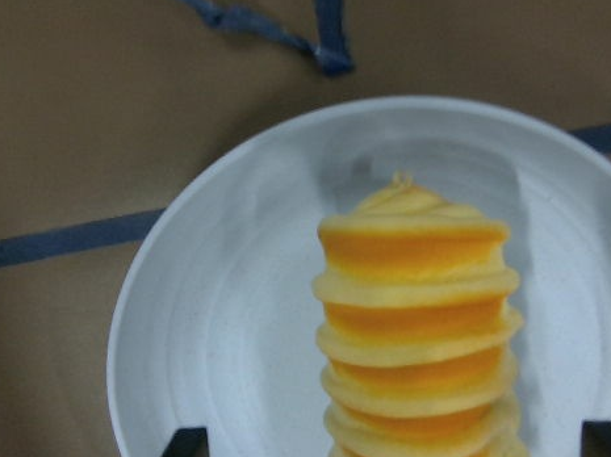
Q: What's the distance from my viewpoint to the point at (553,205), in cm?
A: 20 cm
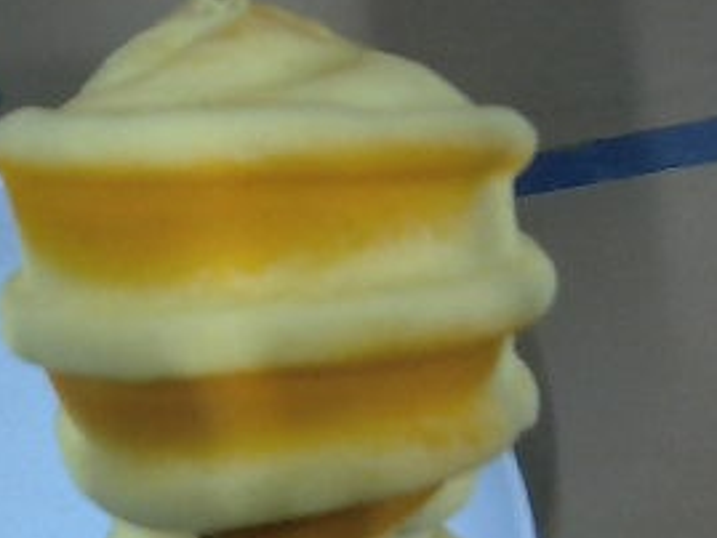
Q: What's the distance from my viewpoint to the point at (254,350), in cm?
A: 13 cm
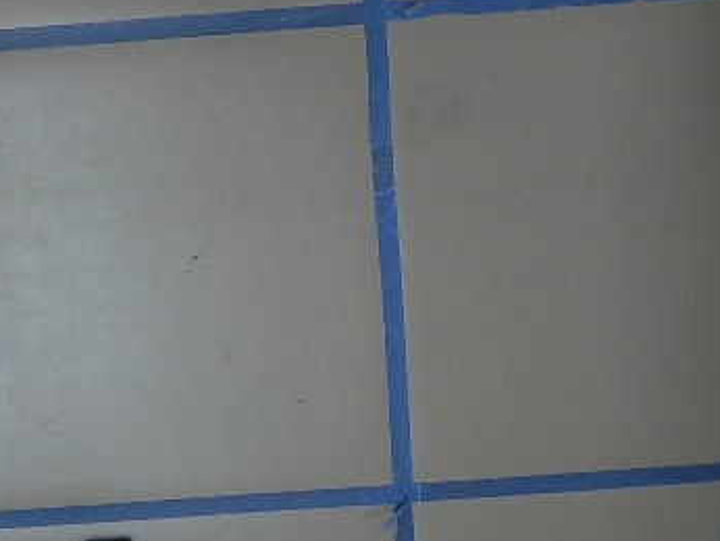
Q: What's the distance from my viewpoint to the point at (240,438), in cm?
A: 49 cm
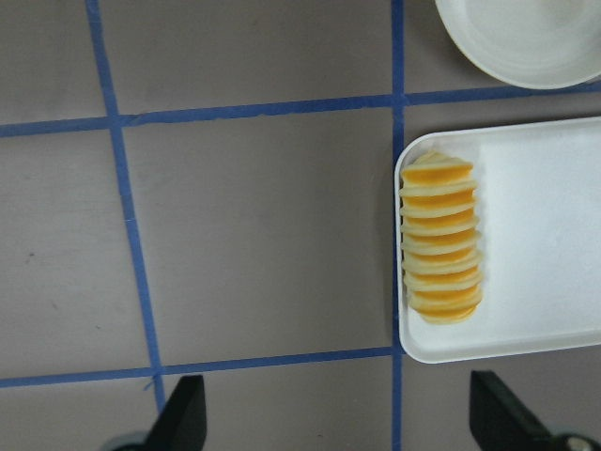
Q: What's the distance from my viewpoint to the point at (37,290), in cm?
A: 40 cm
